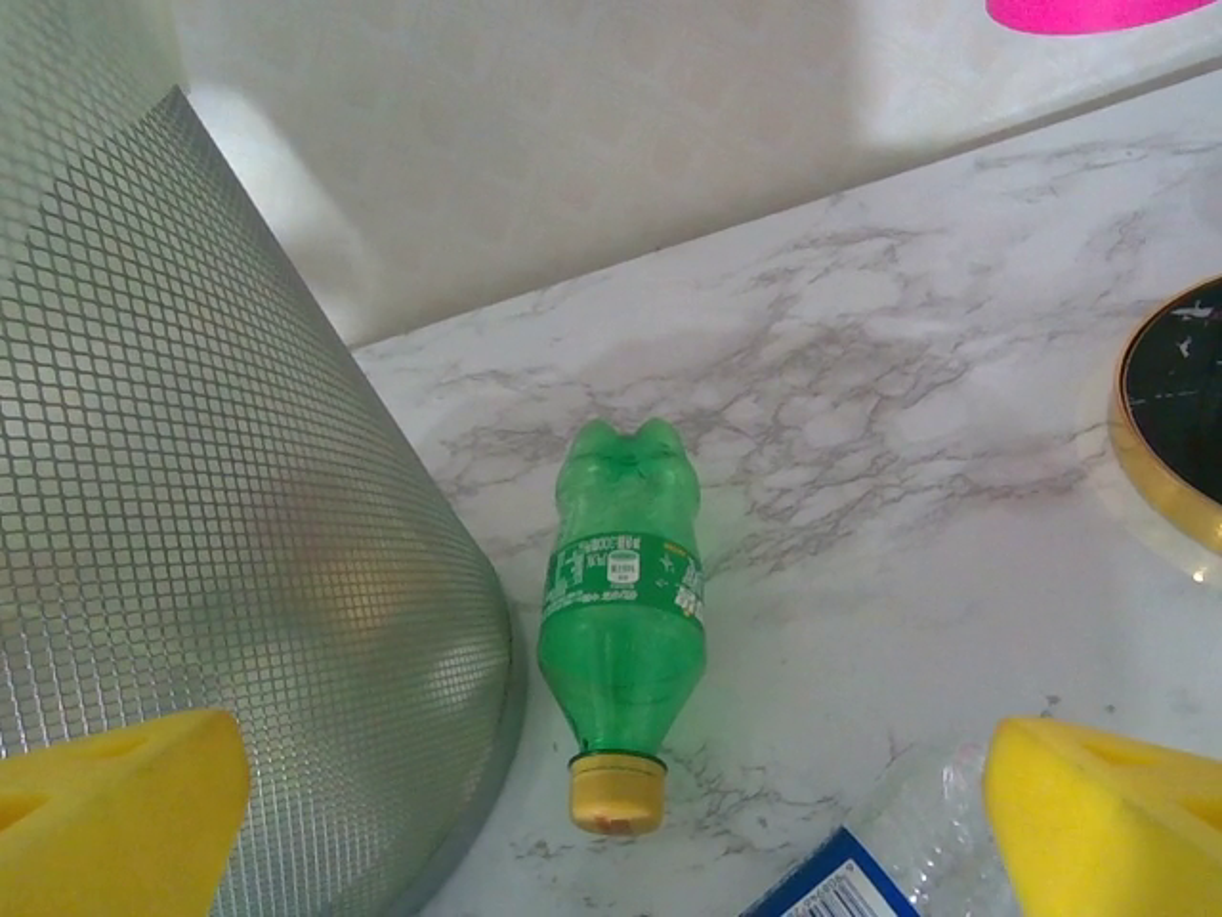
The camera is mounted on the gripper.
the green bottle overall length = 153 mm
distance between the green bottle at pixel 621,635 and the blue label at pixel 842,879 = 98 mm
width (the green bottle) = 56 mm
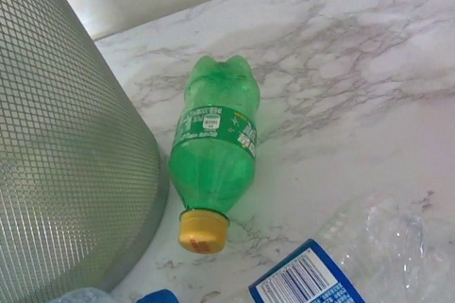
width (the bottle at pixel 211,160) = 57 mm
